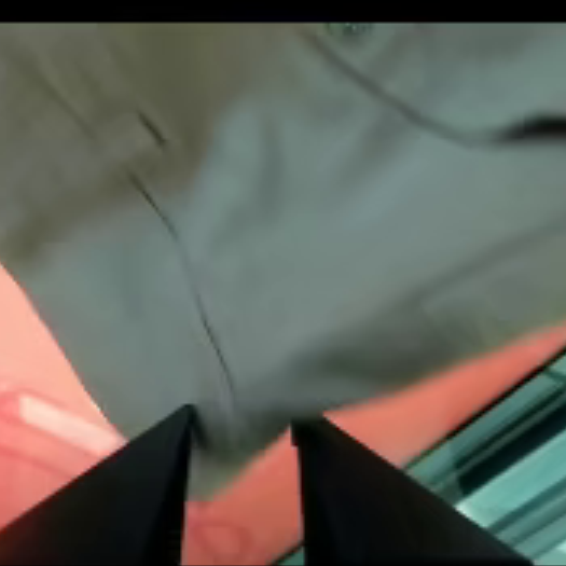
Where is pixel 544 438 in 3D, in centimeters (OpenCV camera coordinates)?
(11.4, 6.8, 34.5)

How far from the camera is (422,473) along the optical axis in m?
0.358

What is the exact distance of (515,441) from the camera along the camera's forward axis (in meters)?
0.346

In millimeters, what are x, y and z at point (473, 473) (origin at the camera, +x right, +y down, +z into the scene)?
(87, 88, 359)

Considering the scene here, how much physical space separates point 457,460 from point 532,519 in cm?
5.6

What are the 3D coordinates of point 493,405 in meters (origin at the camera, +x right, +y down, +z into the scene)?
(0.091, 0.053, 0.339)

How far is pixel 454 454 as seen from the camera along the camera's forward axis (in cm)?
35.2

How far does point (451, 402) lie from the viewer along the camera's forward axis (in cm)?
32.9

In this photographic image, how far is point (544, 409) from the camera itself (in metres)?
0.336

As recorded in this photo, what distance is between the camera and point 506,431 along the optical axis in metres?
0.344

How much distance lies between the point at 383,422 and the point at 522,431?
2.47 inches

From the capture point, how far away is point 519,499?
368 mm

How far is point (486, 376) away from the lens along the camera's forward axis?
0.320 m

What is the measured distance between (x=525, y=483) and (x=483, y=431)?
0.129 ft

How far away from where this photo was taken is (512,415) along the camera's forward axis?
339 mm
